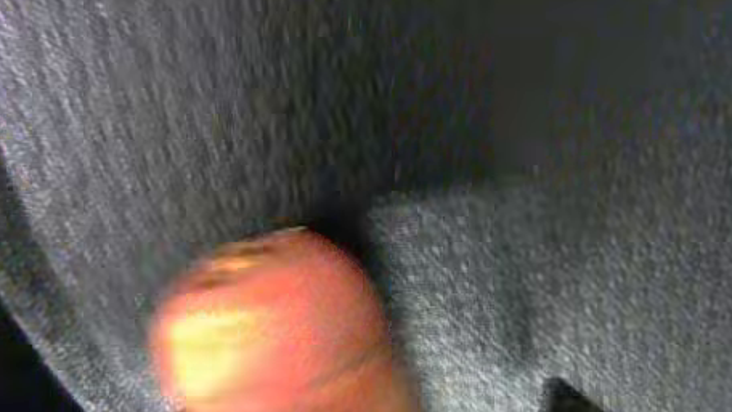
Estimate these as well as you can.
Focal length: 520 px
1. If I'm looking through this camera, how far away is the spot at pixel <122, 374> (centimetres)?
9.7cm
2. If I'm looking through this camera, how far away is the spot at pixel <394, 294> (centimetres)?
9.4cm
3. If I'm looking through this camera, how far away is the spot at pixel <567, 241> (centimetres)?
9.5cm
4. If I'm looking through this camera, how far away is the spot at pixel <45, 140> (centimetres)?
8.3cm
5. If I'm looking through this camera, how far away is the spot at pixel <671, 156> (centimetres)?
9.2cm
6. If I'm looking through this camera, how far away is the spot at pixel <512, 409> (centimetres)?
10.6cm
